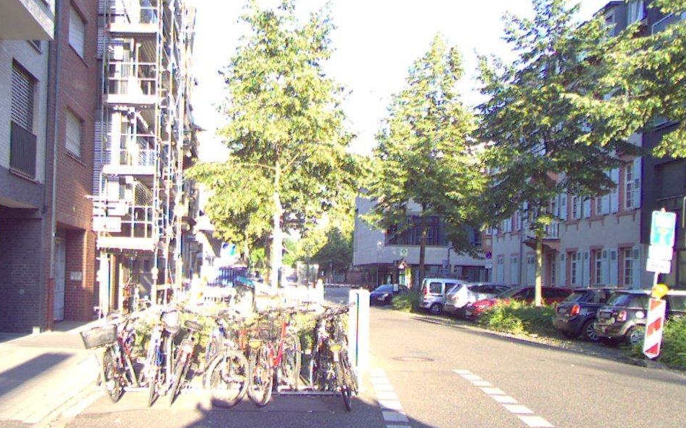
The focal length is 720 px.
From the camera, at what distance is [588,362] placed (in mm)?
13914

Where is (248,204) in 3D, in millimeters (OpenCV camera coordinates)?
(-1832, -185, 13741)

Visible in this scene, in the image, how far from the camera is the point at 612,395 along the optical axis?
9.56 metres

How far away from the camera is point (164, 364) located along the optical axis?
886 centimetres

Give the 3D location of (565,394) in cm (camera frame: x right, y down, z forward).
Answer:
(276, 222, 964)

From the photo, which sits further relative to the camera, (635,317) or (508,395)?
(635,317)

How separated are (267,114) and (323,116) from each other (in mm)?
1018

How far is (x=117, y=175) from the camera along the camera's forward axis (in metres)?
20.9

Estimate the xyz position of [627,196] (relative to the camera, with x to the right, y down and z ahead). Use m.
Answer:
(11.42, -0.61, 32.39)

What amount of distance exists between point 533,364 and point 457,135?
89.2ft

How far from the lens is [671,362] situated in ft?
48.2

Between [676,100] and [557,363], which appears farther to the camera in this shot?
[676,100]

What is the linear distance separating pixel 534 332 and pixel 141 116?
13852 millimetres

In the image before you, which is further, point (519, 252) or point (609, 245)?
point (519, 252)

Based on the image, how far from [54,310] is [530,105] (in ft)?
54.1

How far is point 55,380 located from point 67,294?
11647mm

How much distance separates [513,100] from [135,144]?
42.1ft

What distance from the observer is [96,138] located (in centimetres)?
2082

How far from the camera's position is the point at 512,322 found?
80.6 ft

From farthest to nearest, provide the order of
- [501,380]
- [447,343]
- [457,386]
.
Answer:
[447,343] > [501,380] > [457,386]

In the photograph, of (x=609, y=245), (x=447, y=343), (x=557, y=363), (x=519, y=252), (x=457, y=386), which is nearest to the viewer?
(x=457, y=386)

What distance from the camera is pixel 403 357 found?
13637 mm

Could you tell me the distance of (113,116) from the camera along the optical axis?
20.9m
